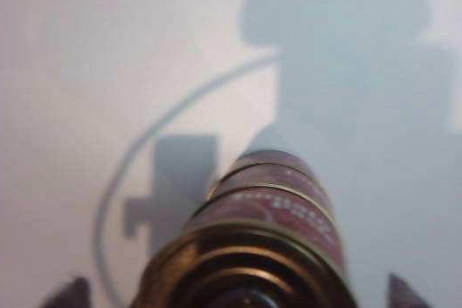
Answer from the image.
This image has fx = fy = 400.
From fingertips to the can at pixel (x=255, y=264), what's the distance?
0.009 m.
